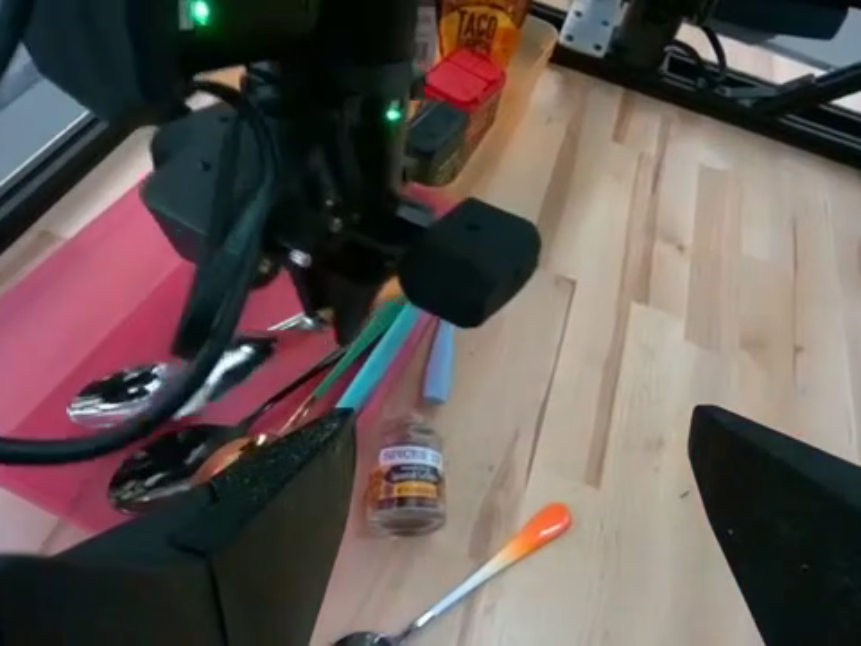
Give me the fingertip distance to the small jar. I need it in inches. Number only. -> 7.8
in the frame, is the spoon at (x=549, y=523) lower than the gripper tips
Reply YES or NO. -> YES
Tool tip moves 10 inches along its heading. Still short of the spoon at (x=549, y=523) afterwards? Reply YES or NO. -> NO
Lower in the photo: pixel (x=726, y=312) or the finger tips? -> the finger tips
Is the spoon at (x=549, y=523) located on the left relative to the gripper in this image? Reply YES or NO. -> NO
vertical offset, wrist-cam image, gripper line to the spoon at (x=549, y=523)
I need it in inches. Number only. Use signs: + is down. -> +6.4
